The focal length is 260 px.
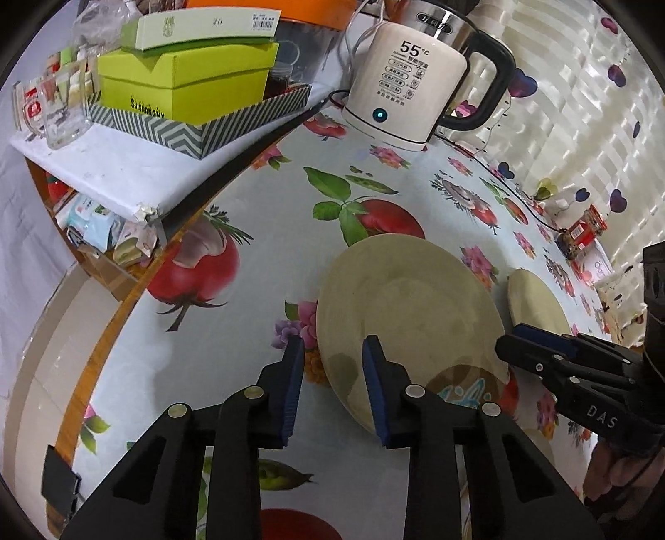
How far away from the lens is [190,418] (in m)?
0.062

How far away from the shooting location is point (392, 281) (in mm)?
169

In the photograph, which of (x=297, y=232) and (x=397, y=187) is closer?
(x=297, y=232)

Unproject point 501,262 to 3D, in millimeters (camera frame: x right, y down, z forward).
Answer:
(200, -20, 251)

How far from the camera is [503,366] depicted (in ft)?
0.490

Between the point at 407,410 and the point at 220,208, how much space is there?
0.562ft

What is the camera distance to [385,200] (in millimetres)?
234

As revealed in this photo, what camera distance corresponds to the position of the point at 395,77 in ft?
0.799

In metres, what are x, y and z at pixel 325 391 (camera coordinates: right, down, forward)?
(-0.003, 0.060, 0.129)

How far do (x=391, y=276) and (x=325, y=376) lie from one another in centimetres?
8.0

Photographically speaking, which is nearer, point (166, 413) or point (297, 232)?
point (166, 413)

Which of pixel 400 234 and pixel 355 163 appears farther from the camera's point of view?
pixel 355 163

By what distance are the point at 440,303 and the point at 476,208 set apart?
0.210m

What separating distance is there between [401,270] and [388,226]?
0.056 meters

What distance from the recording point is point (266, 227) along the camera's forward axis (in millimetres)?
175

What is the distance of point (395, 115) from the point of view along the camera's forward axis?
0.936 feet

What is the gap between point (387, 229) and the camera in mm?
212

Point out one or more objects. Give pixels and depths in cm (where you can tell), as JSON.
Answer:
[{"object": "red jar", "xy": [582, 233]}, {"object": "white electric kettle", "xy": [407, 83], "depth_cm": 24.5}, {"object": "side shelf", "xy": [104, 166]}]
